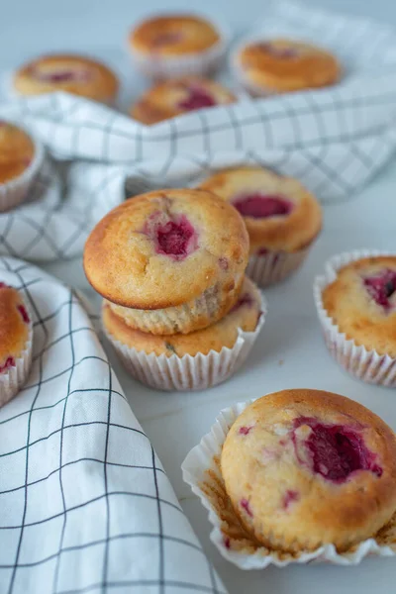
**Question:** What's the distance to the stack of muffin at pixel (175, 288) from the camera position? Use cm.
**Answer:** 40.3 centimeters

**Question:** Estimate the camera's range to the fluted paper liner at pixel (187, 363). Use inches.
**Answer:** 16.7 inches

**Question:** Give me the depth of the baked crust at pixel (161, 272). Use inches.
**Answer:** 16.0 inches

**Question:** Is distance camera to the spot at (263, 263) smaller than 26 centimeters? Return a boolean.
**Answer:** false

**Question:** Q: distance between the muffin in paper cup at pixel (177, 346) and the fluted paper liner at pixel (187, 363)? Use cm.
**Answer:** 0.9 centimeters

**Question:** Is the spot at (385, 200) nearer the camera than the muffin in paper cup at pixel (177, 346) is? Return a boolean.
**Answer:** false

